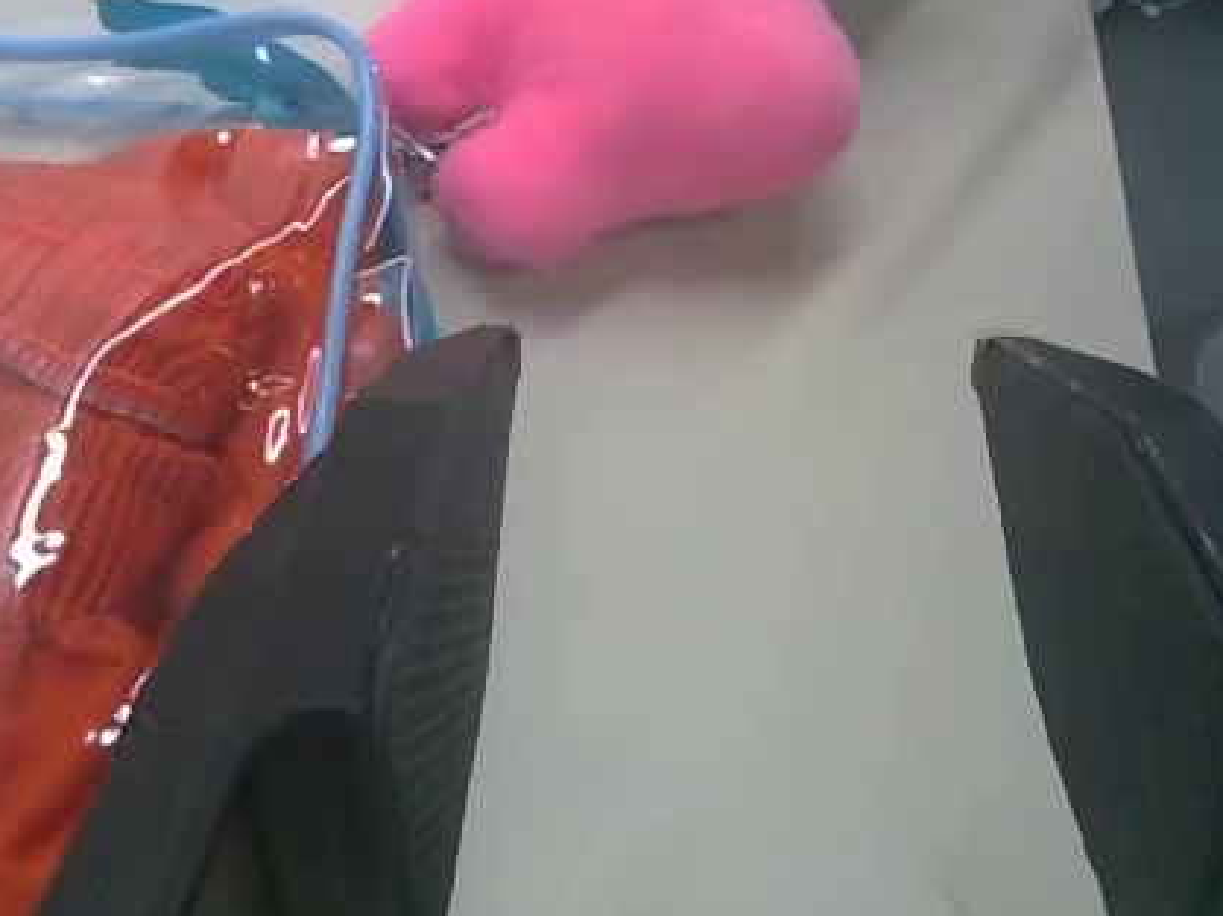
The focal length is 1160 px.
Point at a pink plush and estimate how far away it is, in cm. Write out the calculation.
Location: (656, 65)
Edges: (424, 134), (821, 2)
Size in the image = sqrt((821 - 424)^2 + (134 - 2)^2) = 418 px
Actual size ≈ 9.1 cm
Depth = focal length * actual size / size in the image = 1160 * 9.1 / 418 = 25.3 cm
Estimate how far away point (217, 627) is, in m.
0.063
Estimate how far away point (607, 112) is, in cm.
23.3
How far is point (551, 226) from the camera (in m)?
0.234
